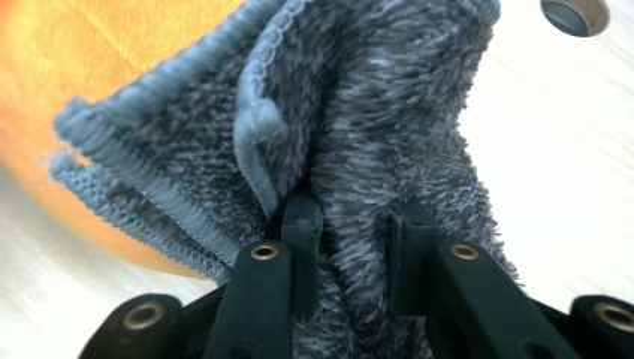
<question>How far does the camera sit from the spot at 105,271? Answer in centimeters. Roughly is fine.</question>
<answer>Approximately 17 cm.</answer>
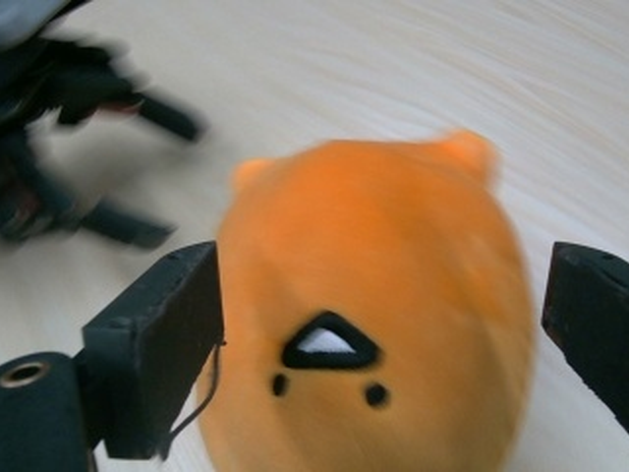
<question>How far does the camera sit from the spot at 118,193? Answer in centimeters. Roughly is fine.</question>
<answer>Approximately 29 cm.</answer>
